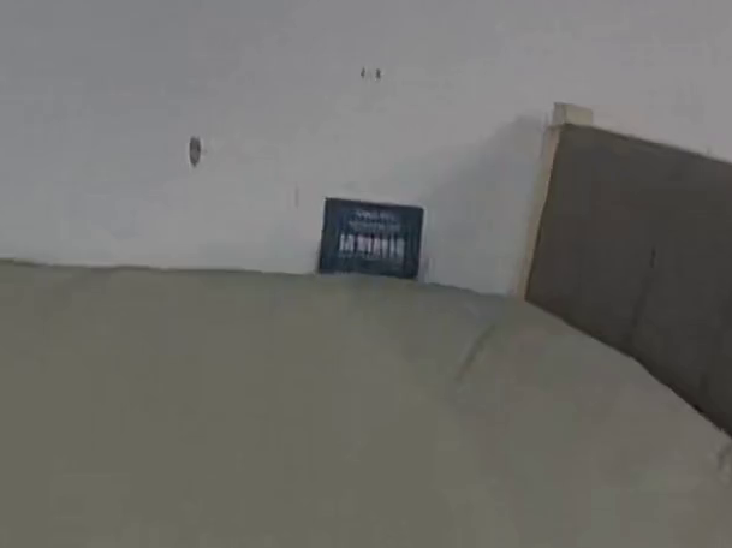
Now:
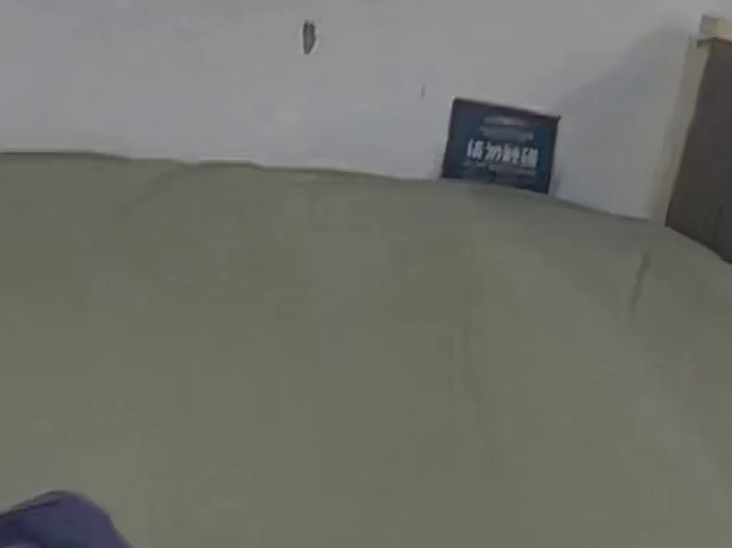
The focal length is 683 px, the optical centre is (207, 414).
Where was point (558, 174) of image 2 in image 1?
[424, 261]
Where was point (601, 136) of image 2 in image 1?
[463, 223]
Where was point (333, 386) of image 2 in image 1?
[179, 443]
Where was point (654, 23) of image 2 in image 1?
[509, 115]
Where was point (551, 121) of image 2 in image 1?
[415, 213]
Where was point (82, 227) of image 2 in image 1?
out of view
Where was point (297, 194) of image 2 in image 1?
[182, 291]
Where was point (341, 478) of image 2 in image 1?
[174, 506]
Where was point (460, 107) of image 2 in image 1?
[332, 205]
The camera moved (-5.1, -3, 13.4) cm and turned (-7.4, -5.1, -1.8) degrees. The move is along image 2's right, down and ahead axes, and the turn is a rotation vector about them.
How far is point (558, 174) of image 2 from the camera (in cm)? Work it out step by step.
Match in image 1: (424, 261)
Lens distortion: too large to triangulate
Depth by eye ≈ 91.5 cm
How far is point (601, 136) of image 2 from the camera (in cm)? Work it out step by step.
Match in image 1: (463, 223)
Lens distortion: too large to triangulate
Depth by eye ≈ 87.6 cm
